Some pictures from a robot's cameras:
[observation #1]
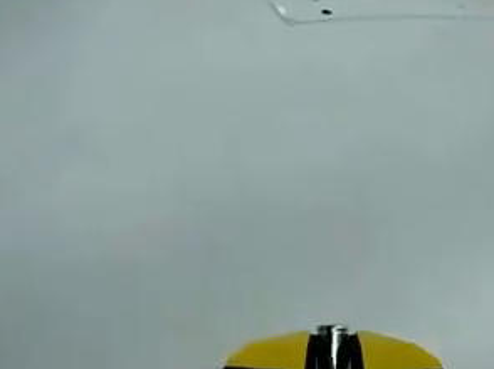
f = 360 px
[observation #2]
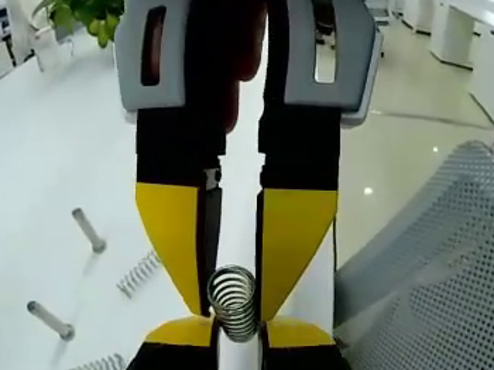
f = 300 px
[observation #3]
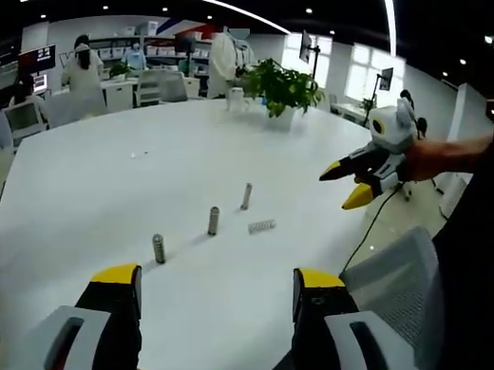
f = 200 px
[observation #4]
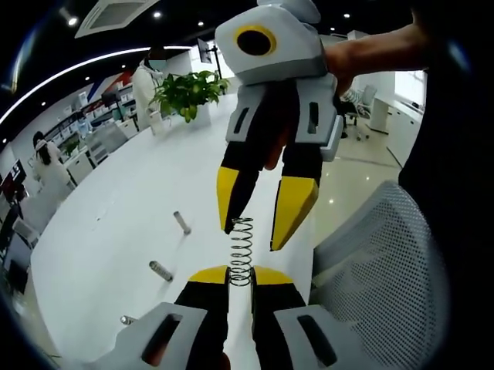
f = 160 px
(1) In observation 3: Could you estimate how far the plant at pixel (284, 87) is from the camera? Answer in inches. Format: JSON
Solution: {"estimate_in": 31.8}
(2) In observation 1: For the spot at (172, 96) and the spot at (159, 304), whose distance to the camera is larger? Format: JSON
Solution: {"estimate": "spot at (172, 96)"}
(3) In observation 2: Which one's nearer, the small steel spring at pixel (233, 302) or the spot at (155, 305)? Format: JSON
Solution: {"estimate": "small steel spring at pixel (233, 302)"}
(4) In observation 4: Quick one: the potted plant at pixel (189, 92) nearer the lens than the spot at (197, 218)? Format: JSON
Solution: {"estimate": false}
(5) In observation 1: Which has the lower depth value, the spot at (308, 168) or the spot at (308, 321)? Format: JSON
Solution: {"estimate": "spot at (308, 321)"}
